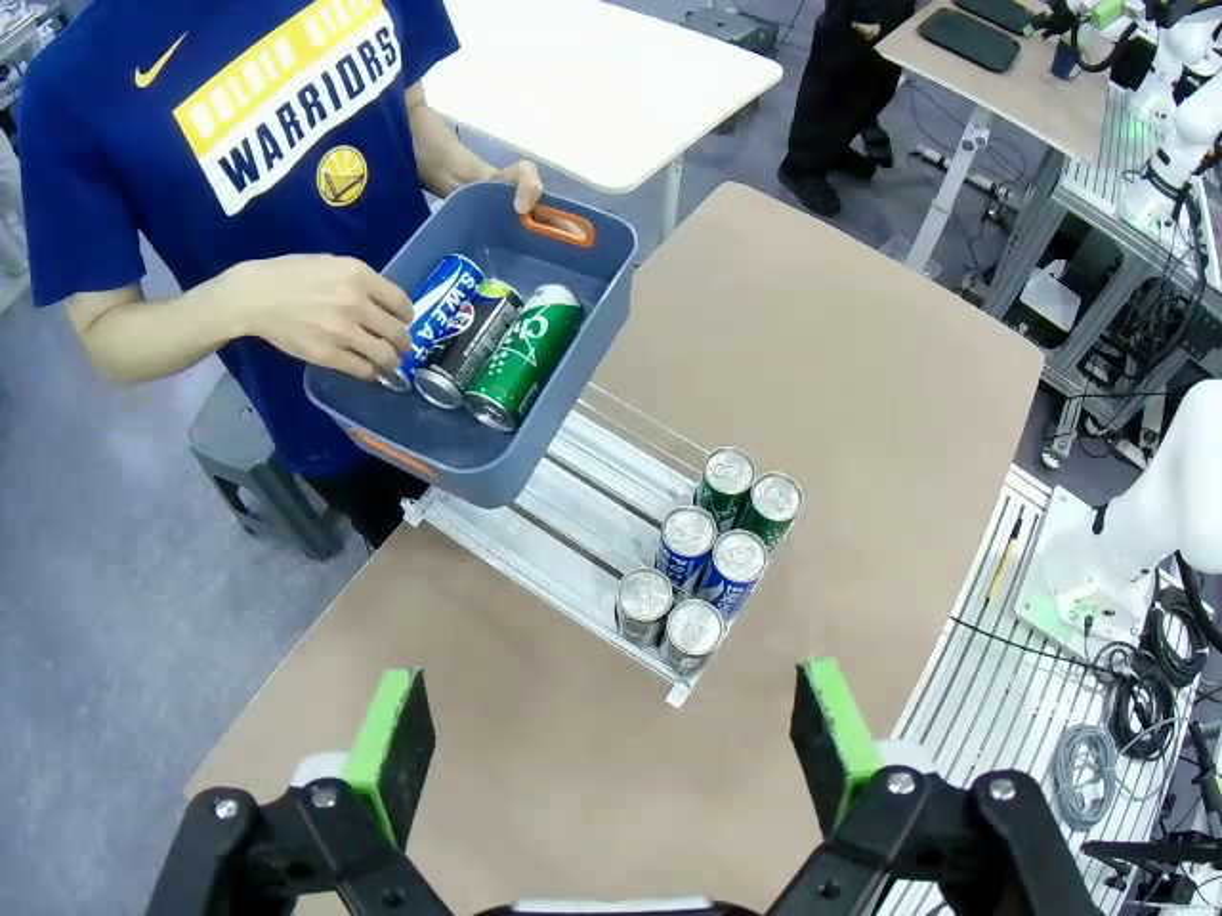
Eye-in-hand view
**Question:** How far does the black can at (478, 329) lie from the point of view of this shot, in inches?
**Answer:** roughly 22.2 inches

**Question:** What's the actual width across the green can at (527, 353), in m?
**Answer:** roughly 0.049 metres

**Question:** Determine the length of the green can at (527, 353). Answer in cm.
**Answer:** roughly 13.3 centimetres

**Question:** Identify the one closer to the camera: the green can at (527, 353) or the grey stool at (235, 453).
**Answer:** the green can

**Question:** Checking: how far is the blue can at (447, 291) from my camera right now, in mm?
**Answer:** roughly 580 millimetres

